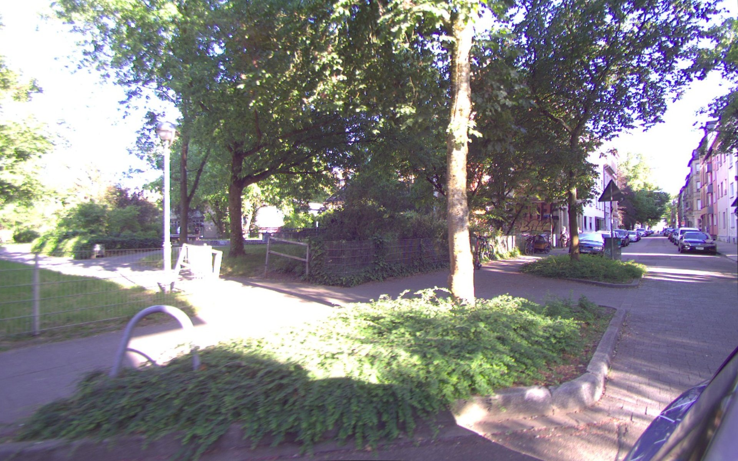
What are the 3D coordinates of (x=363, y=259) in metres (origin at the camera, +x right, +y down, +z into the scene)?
(-0.01, 0.97, 11.51)

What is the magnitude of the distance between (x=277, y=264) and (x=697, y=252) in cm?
2580

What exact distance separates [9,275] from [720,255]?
32313 mm

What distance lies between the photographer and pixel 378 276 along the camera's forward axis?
10971 mm

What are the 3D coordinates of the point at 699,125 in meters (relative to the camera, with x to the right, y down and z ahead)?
(16.81, -4.85, 19.14)

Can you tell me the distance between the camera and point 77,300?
7.46m

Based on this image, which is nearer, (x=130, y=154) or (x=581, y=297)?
(x=581, y=297)

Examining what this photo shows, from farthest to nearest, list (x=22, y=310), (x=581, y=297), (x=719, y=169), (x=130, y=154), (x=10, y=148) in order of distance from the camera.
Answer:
(x=719, y=169) → (x=130, y=154) → (x=10, y=148) → (x=581, y=297) → (x=22, y=310)

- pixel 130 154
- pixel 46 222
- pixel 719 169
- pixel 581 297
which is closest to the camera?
pixel 581 297

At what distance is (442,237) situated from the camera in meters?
14.4

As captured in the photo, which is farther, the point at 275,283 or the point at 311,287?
the point at 275,283

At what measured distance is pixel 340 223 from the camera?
11.7m

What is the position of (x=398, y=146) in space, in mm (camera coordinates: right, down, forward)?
(1582, -3465, 17378)

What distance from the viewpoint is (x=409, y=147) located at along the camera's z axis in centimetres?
1436

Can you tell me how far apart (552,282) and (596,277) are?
120 centimetres

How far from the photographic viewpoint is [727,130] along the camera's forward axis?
16969 millimetres

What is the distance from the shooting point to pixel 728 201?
136ft

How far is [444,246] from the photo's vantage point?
14.6 m

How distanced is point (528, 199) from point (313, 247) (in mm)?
21224

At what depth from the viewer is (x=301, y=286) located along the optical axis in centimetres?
983

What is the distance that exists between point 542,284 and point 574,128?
18.9 ft

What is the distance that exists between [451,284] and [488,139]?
4.99m

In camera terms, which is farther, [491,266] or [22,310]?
[491,266]
